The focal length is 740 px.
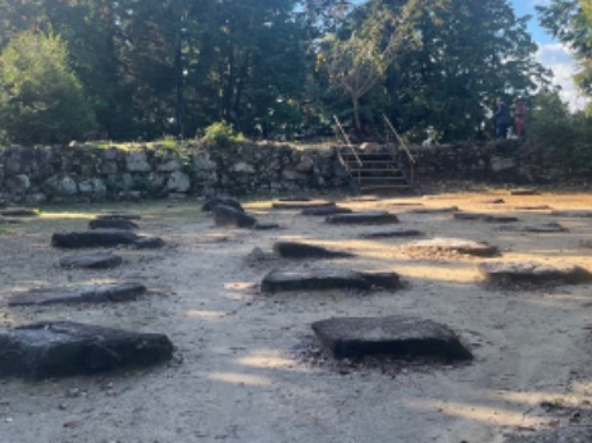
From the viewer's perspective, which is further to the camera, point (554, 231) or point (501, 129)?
point (501, 129)

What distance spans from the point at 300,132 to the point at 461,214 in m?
17.0

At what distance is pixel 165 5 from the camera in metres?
24.0

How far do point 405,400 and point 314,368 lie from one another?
0.55 meters

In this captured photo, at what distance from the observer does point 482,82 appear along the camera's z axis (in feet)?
91.2

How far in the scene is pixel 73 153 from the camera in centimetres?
1537

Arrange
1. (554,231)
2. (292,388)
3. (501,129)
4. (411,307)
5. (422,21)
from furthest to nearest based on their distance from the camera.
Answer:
(422,21)
(501,129)
(554,231)
(411,307)
(292,388)

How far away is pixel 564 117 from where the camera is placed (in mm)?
19098

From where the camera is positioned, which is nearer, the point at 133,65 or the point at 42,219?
the point at 42,219

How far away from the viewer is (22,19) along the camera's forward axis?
24.9 metres

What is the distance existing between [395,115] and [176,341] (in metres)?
23.6

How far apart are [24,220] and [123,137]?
13.6m

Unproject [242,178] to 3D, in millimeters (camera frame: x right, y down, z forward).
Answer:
(-1237, -1003, 17038)

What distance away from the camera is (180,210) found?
42.6ft

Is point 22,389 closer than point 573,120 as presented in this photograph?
Yes

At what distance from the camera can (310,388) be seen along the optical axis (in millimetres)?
3092

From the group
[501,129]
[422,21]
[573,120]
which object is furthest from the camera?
[422,21]

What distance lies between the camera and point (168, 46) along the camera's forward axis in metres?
25.2

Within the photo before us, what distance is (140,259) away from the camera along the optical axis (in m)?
6.84

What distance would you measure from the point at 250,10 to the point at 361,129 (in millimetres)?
5940

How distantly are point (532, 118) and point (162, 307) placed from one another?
16966 millimetres

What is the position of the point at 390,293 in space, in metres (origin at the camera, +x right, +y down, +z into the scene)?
(0.63, 0.48, 5.03)

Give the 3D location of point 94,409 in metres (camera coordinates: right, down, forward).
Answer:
(-0.77, 0.72, 2.86)
